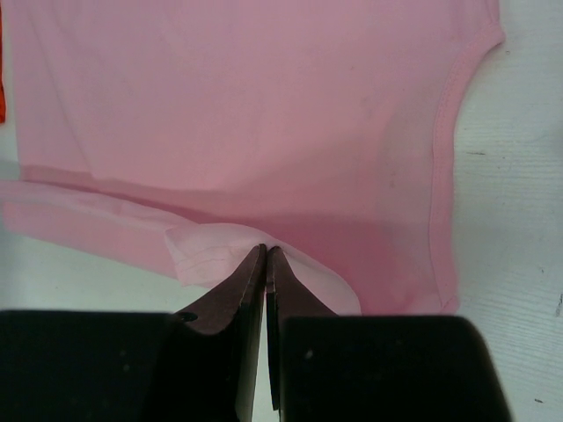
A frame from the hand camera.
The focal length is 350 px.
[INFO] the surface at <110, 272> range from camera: 16.9 in
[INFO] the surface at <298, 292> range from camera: 3.7 in
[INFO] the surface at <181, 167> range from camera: 14.0 in
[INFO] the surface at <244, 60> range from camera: 12.1 in
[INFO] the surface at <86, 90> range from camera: 16.2 in
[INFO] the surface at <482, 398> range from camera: 1.2 in
